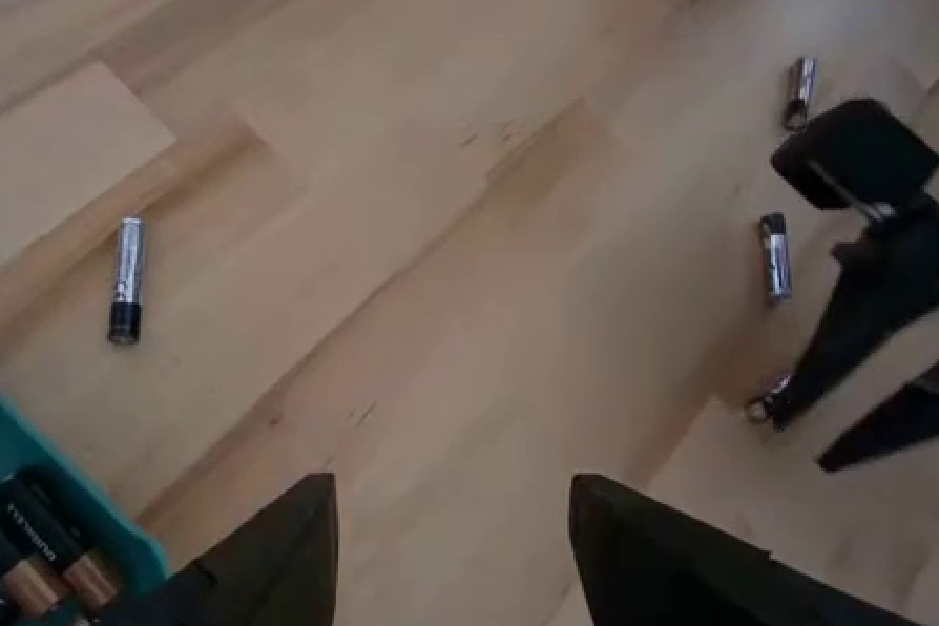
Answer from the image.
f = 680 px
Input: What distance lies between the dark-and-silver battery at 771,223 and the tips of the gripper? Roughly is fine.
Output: Around 302 mm to the dark-and-silver battery at 771,223.
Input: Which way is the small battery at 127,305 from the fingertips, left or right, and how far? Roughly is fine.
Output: 100 mm to the left, approximately.
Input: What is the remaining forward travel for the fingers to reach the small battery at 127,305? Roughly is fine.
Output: Approximately 128 mm.
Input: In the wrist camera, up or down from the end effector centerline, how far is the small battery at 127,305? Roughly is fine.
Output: 2 mm up in the tool frame.
